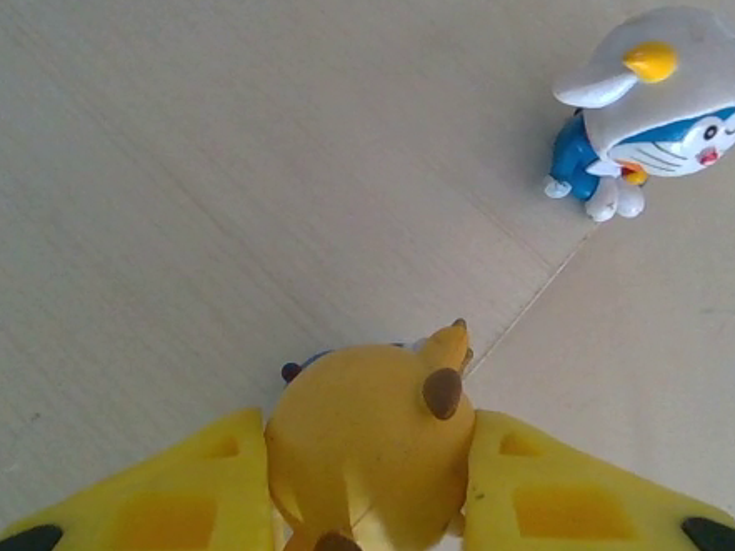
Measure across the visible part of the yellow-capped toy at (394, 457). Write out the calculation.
Actual span ≈ 2.4 cm
Edge pixels: (269, 470), (467, 451)
Apparent span = √((467 − 269)² + (470 − 451)²) = 199 px
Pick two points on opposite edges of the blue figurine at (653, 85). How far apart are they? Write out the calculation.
Actual span ≈ 2.7 cm
Edge pixels: (606, 36), (720, 155)
Apparent span = √((720 − 606)² + (155 − 36)²) = 165 px
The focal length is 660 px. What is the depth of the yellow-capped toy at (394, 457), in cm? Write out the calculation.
Distance from the camera = focal length × actual span / apparent span = 660 × 2.4 / 199 = 8.0 cm
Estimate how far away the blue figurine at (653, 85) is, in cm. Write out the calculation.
Distance from the camera = focal length × actual span / apparent span = 660 × 2.7 / 165 = 10.8 cm
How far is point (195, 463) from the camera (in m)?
0.077
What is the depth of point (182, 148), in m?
0.133
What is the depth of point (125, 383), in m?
0.120
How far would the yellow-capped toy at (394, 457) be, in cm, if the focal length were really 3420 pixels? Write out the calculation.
Distance from the camera = focal length × actual span / apparent span = 3420 × 2.4 / 199 = 41.2 cm
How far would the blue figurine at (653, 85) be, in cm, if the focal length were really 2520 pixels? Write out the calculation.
Distance from the camera = focal length × actual span / apparent span = 2520 × 2.7 / 165 = 41.2 cm
